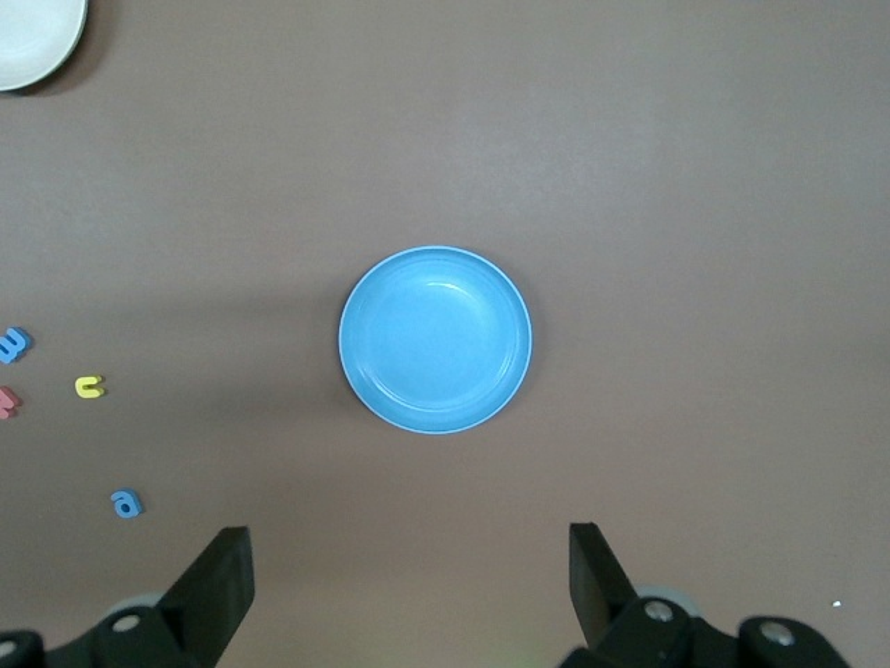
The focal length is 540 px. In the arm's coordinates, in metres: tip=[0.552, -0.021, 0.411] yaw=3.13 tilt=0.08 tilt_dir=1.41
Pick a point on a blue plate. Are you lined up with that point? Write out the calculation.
Blue plate: at (437, 323)
Where the gripper would land: (438, 317)
Gap right in the image ≈ -0.001 m
Gap up in the image ≈ -0.007 m
Image right, in the arm's axes = (cos(yaw), sin(yaw)) = (cos(3.13), sin(3.13)) = (-1.000, 0.012)
Image up, in the arm's axes = (-sin(yaw), cos(yaw)) = (-0.012, -1.000)
Move = gap right × image right + gap up × image up = -0.001 × (-1.000, 0.012) + (-0.007) × (-0.012, -1.000) = (0.001, 0.007) m
Goal = tip + move = (0.552, -0.021) + (0.001, 0.007) = (0.553, -0.014) m
Distance to move = √(0.001² + 0.007²) = 0.007 m
Lined up (within 0.02 m)? 0.007 < 0.02, so yes
